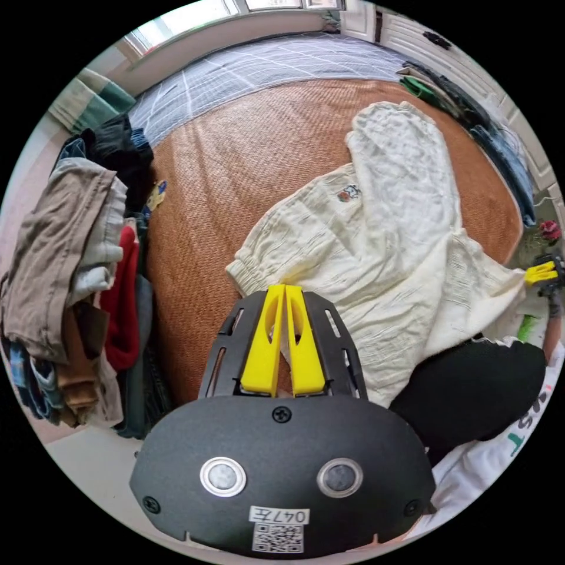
Question: From the camera, how far is the spot at pixel (145, 286)? Measure in centimeters.
Answer: 43.4 centimetres

Question: distance camera the brown woven mat at (246, 159)
Measure in centimeters.
Answer: 50.4 centimetres

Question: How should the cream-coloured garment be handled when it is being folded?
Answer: Grip the edges and smooth out wrinkles.

Question: What's the depth of the spot at pixel (288, 175) in this frame? Measure in centimeters.
Answer: 48.1 centimetres

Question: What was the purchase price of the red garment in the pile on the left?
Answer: The price of the red garment cannot be determined from the photo.

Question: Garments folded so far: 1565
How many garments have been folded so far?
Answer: A total of 1565 garments have been folded so far.

Question: What's the camera's distance to the spot at pixel (233, 238)? Measure in centimeters.
Answer: 47.7 centimetres

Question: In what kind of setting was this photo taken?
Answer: A bedroom, beside a bed.

